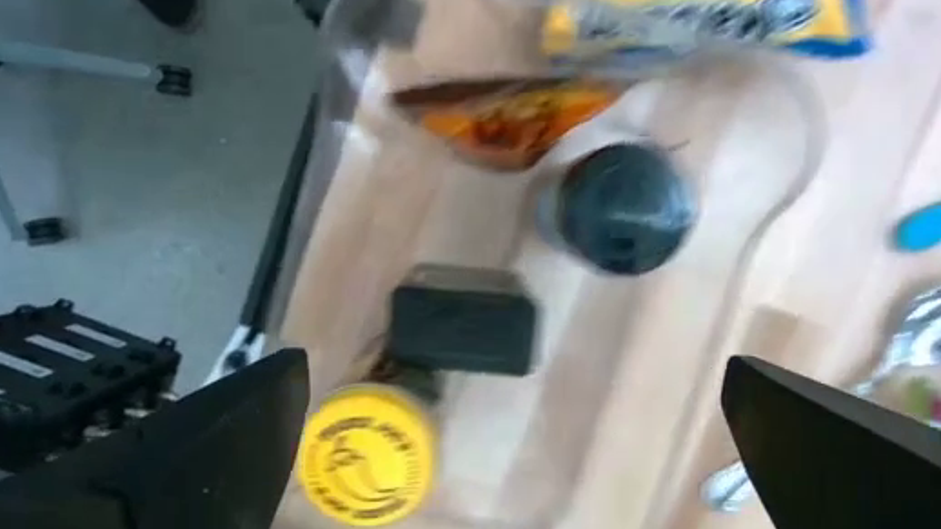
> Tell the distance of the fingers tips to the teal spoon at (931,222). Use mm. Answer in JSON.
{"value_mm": 299}
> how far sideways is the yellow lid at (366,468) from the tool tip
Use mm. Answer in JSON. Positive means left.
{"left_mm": 45}
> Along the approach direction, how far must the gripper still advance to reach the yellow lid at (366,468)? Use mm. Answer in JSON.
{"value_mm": 70}
